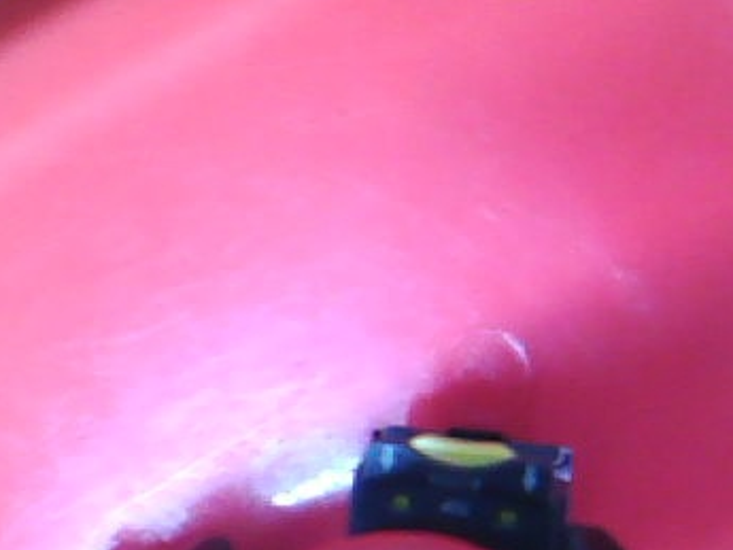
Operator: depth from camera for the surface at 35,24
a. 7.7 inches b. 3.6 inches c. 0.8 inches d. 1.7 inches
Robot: a
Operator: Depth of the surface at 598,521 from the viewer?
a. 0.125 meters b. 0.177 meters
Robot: b
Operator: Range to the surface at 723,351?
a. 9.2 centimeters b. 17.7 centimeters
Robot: b
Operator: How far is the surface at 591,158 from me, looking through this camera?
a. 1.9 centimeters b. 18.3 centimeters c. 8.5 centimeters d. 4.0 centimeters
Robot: b
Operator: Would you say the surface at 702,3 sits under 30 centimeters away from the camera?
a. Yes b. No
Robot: a
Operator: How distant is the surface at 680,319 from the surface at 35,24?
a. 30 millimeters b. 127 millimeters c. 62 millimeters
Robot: b
